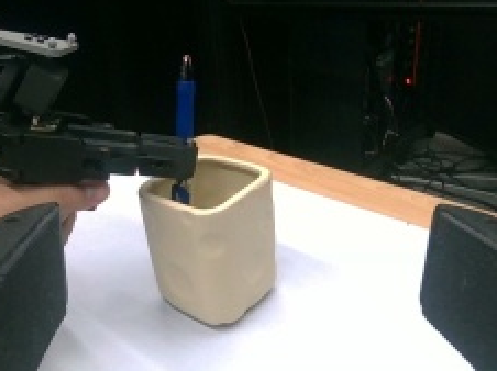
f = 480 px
Operator: Quick check: width of the cup at x=210, y=235?
[1] 6.1 centimeters [2] 15.0 centimeters [3] 23.3 centimeters [4] 9.6 centimeters
Robot: 4
Operator: Using depth, how far is the cup at x=210, y=235 from the blue plastic ballpoint pen at x=185, y=75?
[1] 22.3 centimeters [2] 10.8 centimeters
Robot: 2
